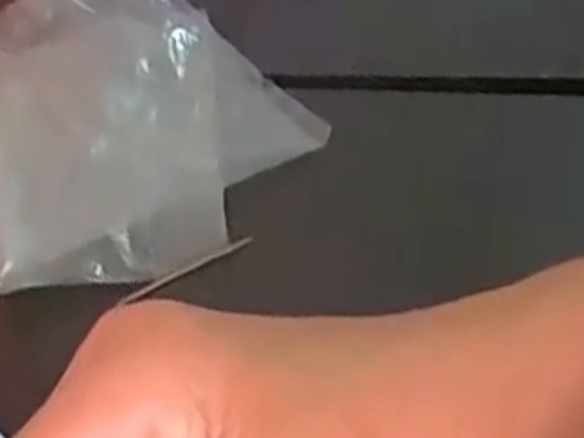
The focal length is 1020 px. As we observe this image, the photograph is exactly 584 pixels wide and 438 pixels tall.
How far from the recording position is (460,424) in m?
0.204

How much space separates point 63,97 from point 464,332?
325 millimetres

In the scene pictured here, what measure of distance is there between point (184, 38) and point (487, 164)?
0.164 meters

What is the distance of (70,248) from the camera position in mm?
421

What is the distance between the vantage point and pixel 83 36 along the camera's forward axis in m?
0.544

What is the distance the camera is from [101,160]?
1.509ft

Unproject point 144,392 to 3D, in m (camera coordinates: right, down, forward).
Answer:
(-0.026, 0.031, 0.185)

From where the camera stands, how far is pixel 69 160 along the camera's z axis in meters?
0.459

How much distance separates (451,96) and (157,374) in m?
0.321

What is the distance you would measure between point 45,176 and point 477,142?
19.8 cm

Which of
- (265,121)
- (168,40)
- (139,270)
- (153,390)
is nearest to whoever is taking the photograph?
(153,390)

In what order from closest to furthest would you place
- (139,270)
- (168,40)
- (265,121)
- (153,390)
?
1. (153,390)
2. (139,270)
3. (265,121)
4. (168,40)

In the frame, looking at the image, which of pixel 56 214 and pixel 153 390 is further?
pixel 56 214

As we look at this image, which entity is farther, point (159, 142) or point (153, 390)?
point (159, 142)

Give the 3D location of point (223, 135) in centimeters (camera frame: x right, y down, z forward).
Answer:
(-3.1, -3.8, 47.1)

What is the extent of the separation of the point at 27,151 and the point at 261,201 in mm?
108

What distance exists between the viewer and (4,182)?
44.8 centimetres

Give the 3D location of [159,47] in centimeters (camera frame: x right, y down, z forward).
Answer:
(-6.6, -8.6, 51.9)

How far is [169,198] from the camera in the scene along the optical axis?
438 millimetres

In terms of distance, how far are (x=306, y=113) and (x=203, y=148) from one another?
49 mm

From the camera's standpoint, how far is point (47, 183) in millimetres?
446

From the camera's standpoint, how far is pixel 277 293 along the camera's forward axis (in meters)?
0.430

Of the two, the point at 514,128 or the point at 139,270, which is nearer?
the point at 139,270
